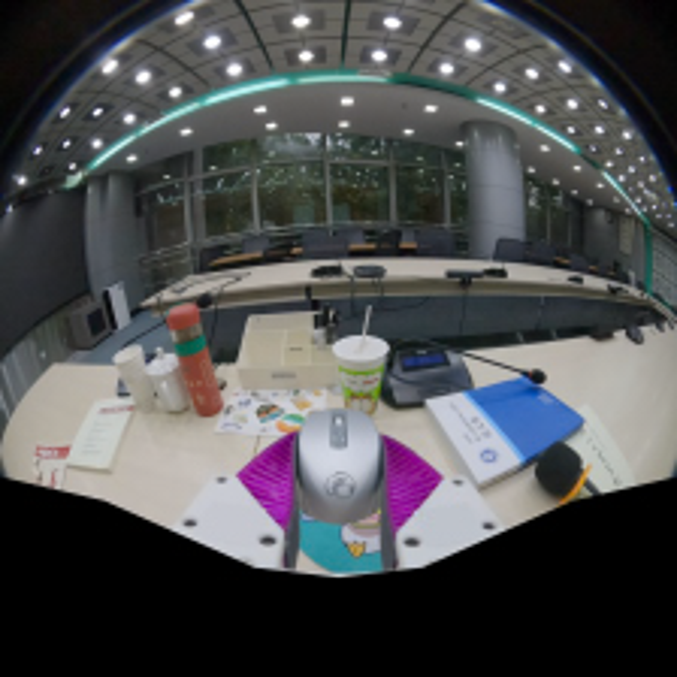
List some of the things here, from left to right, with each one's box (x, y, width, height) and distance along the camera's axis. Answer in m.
1. white bottle: [145, 348, 45, 66]; 0.439 m
2. red bottle: [166, 302, 58, 115]; 0.406 m
3. black office chair: [199, 245, 28, 27]; 3.884 m
4. sticker sheet: [215, 390, 111, 45]; 0.493 m
5. beige storage box: [236, 311, 102, 79]; 0.590 m
6. black office chair: [302, 230, 46, 30]; 2.914 m
7. green white paper cup: [332, 335, 58, 79]; 0.403 m
8. black office chair: [375, 230, 27, 27]; 2.960 m
9. black office chair: [417, 230, 39, 27]; 3.296 m
10. blue white book: [426, 378, 157, 109]; 0.362 m
11. black foam microphone: [462, 351, 85, 33]; 0.440 m
12. black office chair: [493, 239, 33, 24]; 2.830 m
13. black office chair: [526, 242, 30, 24]; 3.166 m

